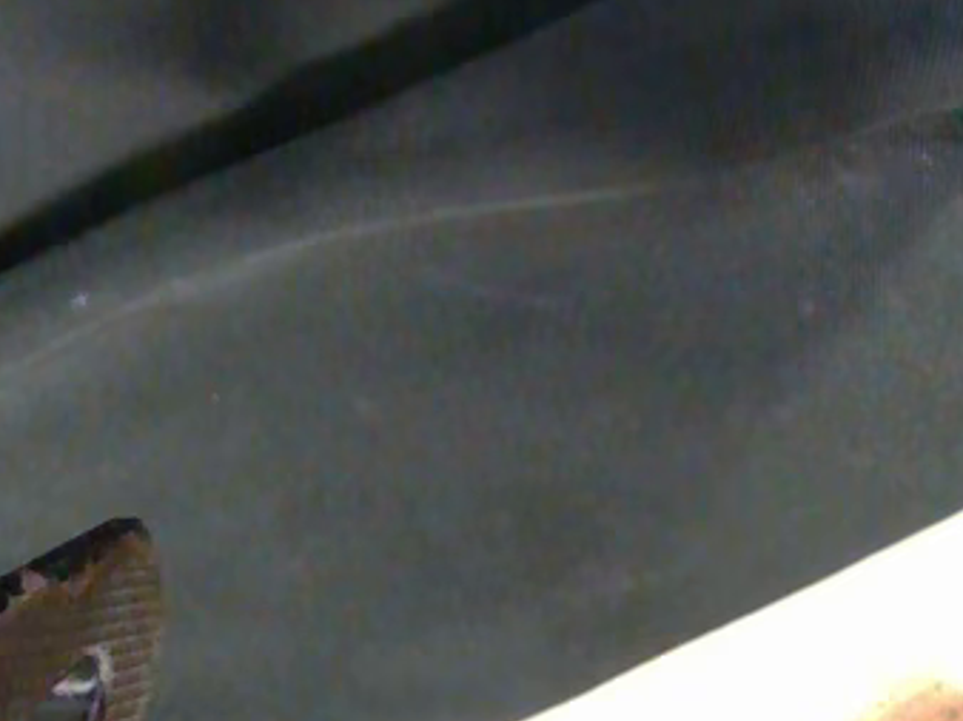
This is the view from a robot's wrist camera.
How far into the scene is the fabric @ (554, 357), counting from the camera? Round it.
7 inches

